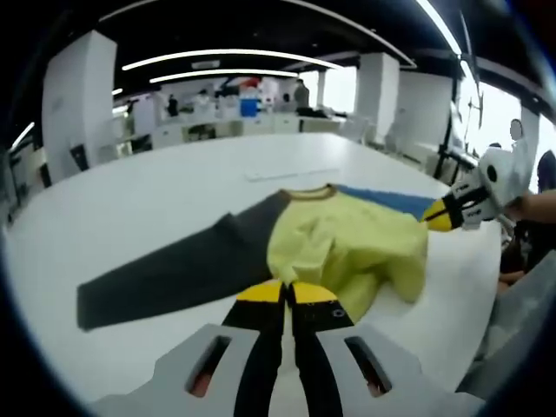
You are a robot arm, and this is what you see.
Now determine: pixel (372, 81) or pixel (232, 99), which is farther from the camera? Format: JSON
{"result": "pixel (372, 81)"}
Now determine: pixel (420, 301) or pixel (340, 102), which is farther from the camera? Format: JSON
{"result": "pixel (340, 102)"}
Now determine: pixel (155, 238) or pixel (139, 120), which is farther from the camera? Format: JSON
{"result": "pixel (139, 120)"}
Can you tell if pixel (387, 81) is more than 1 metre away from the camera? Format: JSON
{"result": true}
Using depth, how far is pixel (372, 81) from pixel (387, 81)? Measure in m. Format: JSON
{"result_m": 0.4}
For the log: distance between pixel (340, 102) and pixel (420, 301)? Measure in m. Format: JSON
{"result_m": 5.8}
